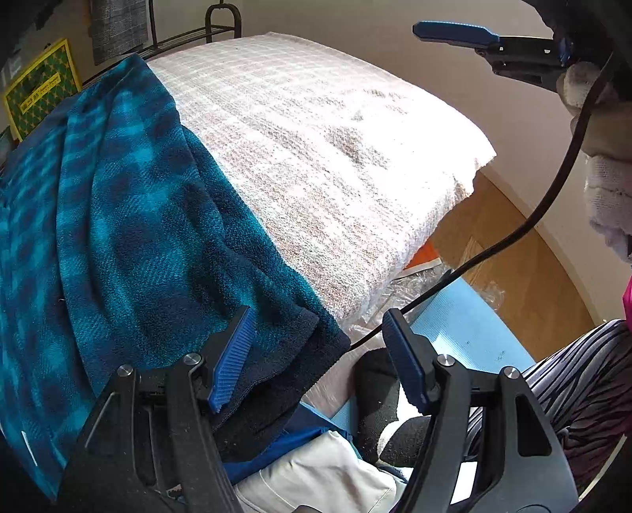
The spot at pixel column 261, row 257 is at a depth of 14cm.
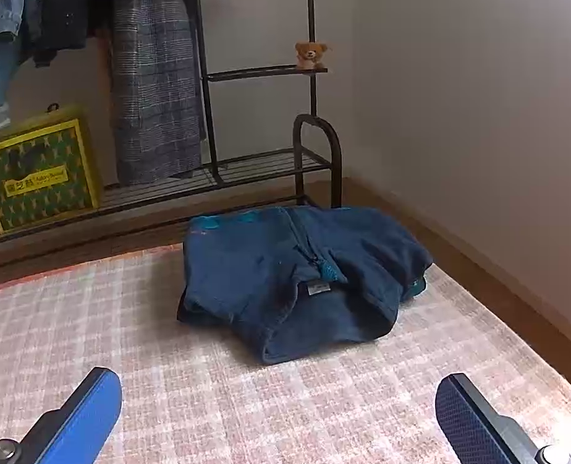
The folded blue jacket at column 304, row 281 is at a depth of 41cm.
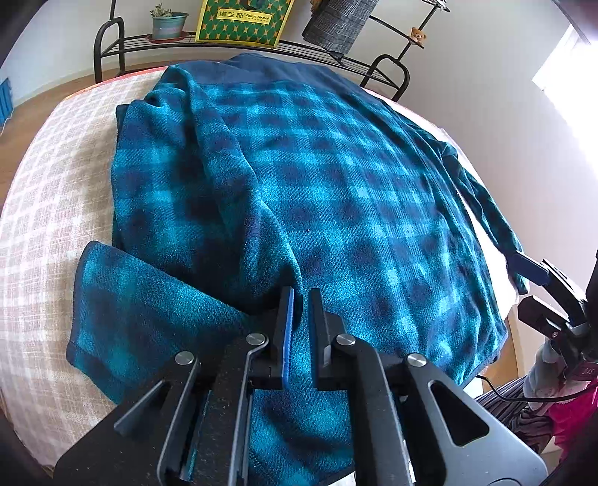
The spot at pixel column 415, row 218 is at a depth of 25cm.
